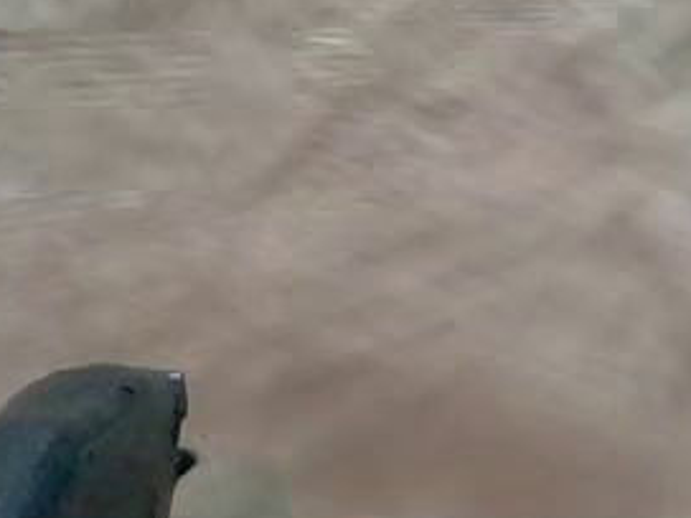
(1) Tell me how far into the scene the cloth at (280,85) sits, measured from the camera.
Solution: Around 15.6 centimeters
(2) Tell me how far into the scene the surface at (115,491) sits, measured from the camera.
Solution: Around 8.1 centimeters
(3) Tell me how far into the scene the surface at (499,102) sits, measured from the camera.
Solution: Around 20.1 centimeters
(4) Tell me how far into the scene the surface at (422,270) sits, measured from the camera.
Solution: Around 19.0 centimeters
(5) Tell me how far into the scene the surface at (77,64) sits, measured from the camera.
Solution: Around 13.5 centimeters
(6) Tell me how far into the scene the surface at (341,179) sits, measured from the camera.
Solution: Around 16.8 centimeters
